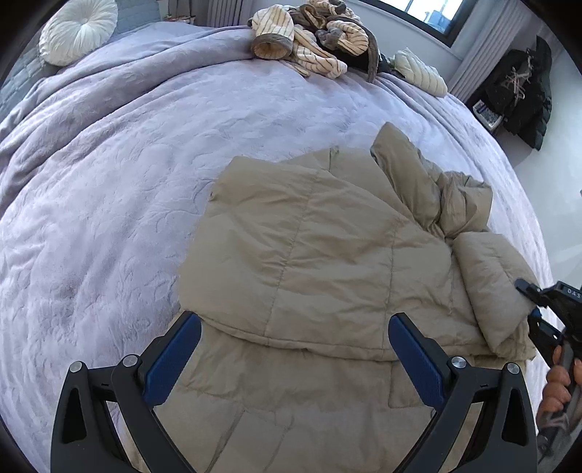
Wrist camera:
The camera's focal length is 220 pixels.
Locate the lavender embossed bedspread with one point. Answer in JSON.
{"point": [108, 218]}
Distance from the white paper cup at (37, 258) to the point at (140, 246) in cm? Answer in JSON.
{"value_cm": null}
